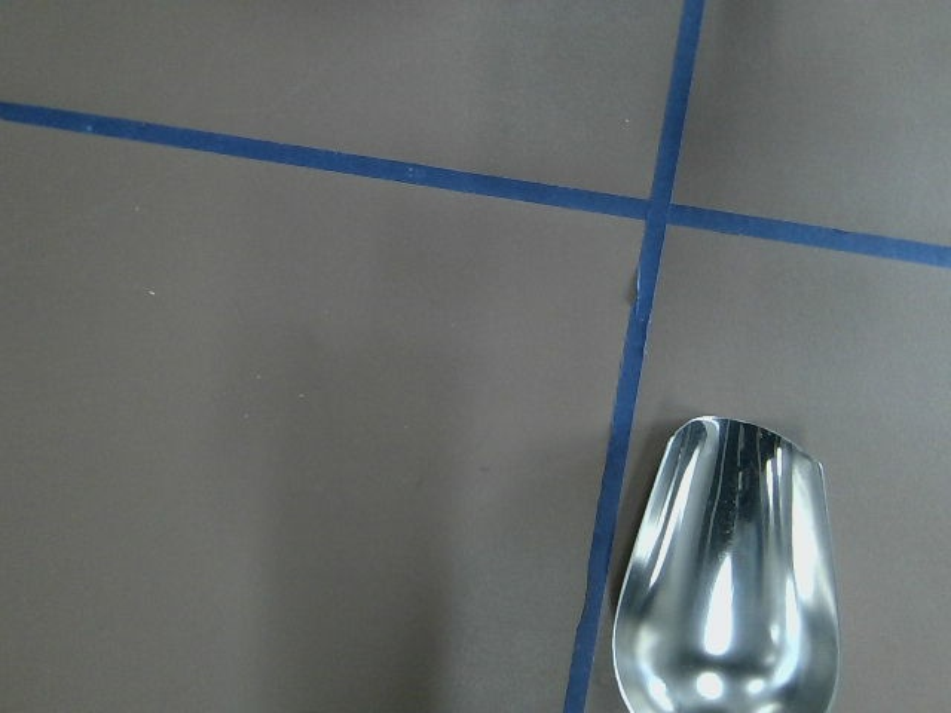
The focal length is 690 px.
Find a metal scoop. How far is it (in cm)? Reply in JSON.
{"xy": [728, 617], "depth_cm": 31.0}
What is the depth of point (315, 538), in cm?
33.8
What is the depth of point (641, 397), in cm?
33.1
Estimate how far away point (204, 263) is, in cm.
34.0
